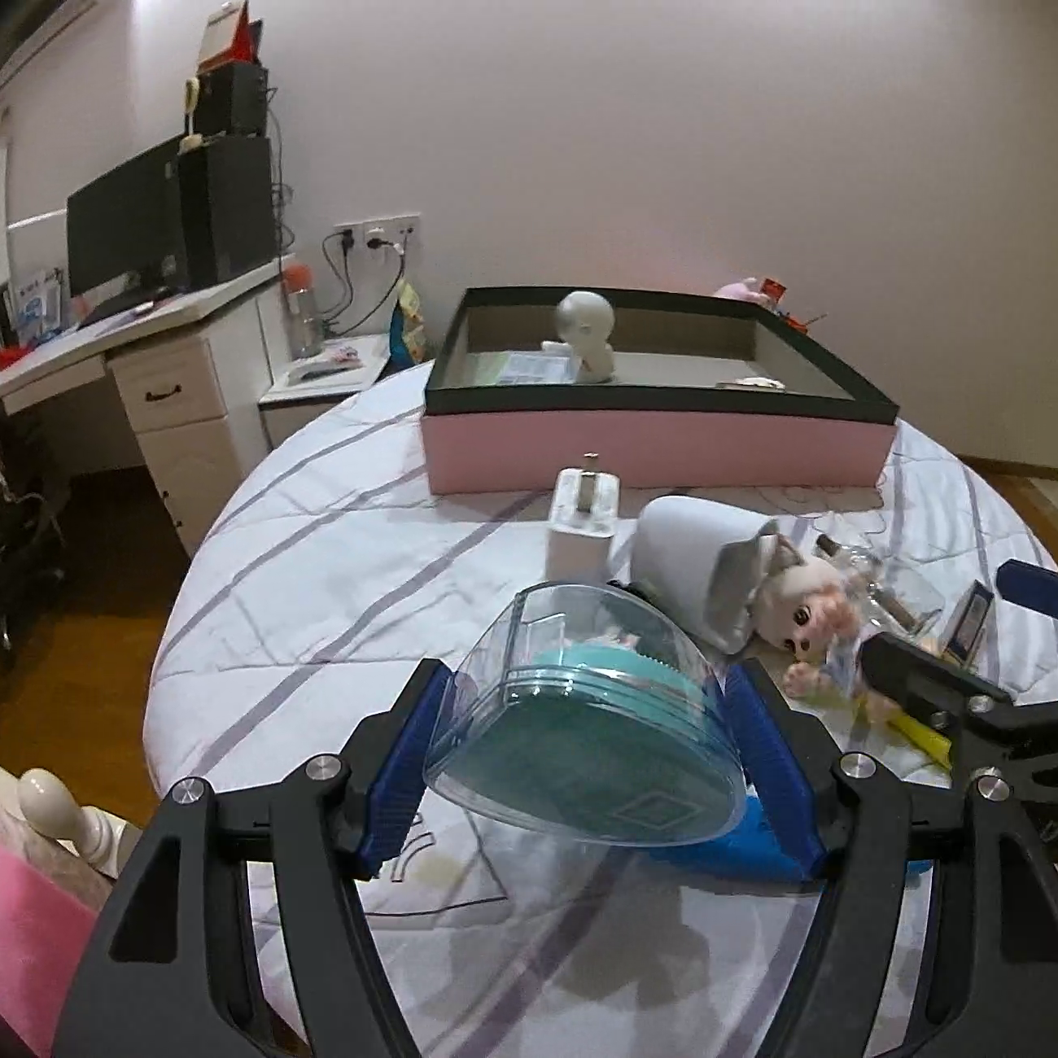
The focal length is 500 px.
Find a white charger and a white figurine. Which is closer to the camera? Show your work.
White charger: pixel (586, 521), depth ≈ 17.5 cm
White figurine: pixel (588, 334), depth ≈ 33.7 cm
Comparison: 17.5 < 33.7
Answer: white charger
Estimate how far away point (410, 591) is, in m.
0.200
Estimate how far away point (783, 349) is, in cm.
39.4
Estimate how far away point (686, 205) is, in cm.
115.5
